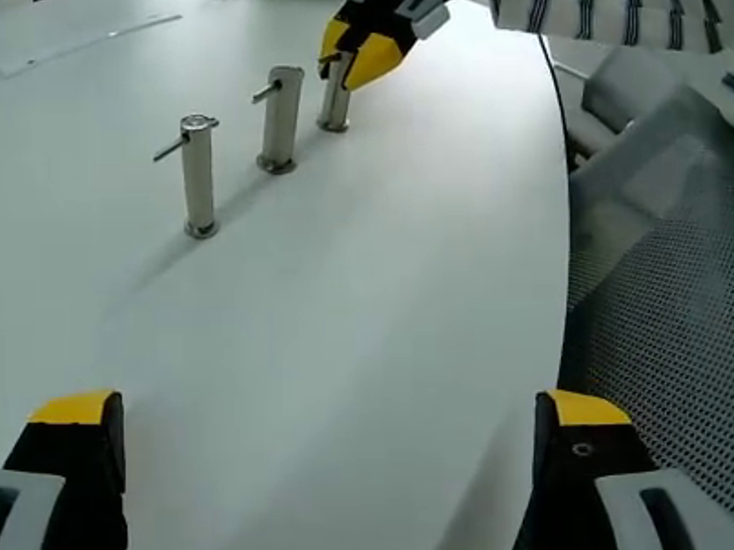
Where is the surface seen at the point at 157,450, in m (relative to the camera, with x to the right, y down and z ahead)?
(-0.073, 0.067, 0.115)

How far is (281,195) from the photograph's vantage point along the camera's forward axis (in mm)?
219

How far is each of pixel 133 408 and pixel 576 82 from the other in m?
2.203

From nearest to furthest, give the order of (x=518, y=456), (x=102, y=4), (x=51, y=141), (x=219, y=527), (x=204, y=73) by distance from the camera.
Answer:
(x=219, y=527), (x=518, y=456), (x=51, y=141), (x=204, y=73), (x=102, y=4)

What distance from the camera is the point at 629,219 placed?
281 mm

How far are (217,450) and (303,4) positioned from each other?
29.66 inches

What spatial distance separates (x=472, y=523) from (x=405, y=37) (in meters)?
0.286

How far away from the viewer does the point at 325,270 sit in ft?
0.626

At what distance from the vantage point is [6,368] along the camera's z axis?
0.350 feet

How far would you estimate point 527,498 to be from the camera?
0.445ft

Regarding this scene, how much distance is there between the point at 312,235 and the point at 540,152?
0.923 ft

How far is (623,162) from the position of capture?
11.52 inches

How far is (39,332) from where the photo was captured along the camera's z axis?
12.3 centimetres

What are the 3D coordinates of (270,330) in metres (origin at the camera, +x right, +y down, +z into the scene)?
(-0.041, 0.025, 0.162)

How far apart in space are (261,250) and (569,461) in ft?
0.535

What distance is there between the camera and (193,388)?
135mm

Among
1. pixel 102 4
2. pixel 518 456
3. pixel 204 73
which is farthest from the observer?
pixel 102 4

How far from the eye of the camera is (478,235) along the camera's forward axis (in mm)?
239

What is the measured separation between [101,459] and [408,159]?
0.267 m

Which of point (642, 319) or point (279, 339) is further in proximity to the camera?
point (642, 319)

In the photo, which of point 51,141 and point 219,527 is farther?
point 51,141

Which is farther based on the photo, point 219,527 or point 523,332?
point 523,332

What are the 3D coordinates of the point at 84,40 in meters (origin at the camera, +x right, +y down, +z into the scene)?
(-0.366, -0.301, 0.333)
